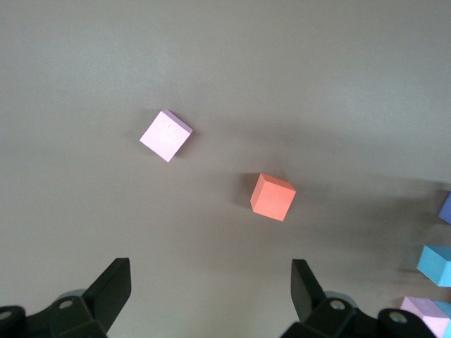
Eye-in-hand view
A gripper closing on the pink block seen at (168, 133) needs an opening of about 59 mm.
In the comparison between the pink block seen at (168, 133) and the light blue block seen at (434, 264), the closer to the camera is the pink block.
